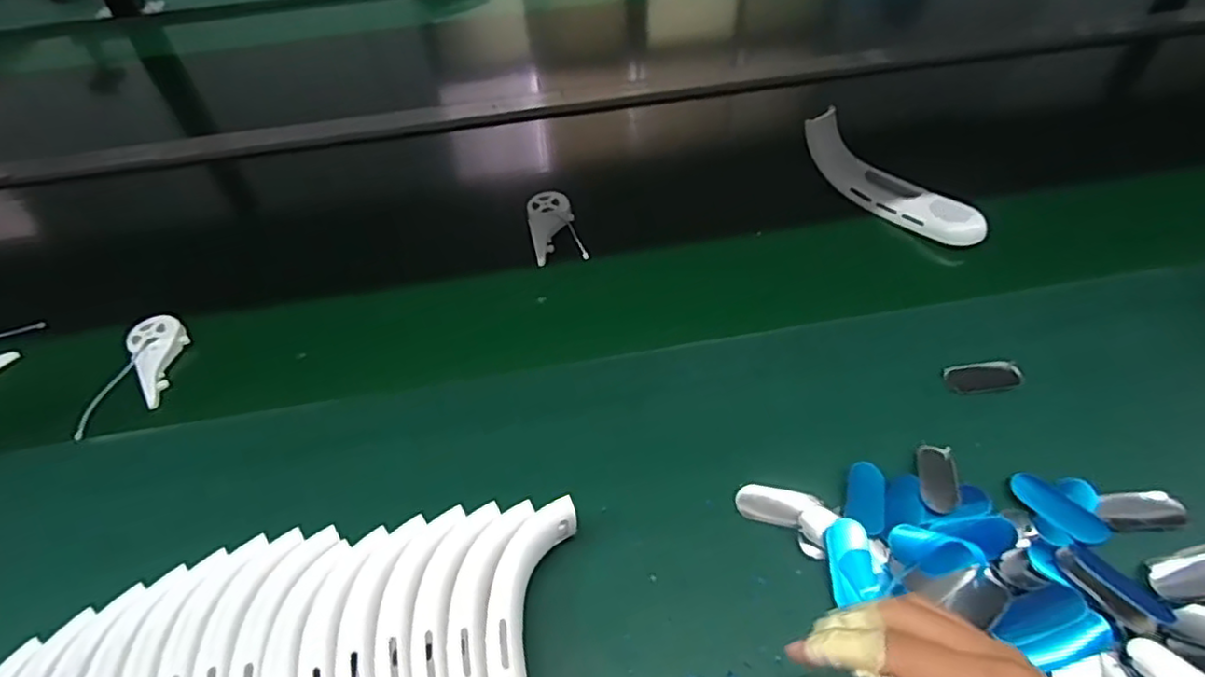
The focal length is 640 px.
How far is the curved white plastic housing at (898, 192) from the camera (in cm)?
64.0
